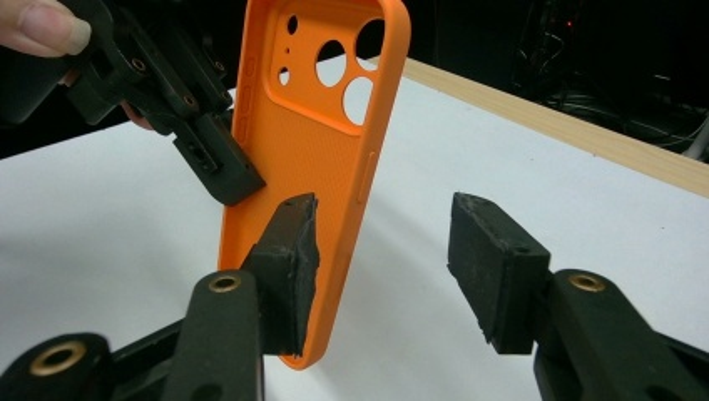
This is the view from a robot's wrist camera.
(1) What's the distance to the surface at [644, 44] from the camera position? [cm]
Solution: I'd estimate 149.2 cm.
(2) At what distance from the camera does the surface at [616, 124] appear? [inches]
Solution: The camera is 61.5 in from the surface at [616, 124].
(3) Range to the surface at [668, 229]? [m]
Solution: Roughly 0.274 m.
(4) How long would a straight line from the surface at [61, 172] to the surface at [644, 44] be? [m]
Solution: Roughly 1.975 m in a straight line.
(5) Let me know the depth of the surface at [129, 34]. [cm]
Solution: The depth is 14.0 cm.
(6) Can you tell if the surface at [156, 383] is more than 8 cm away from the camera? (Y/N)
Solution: N
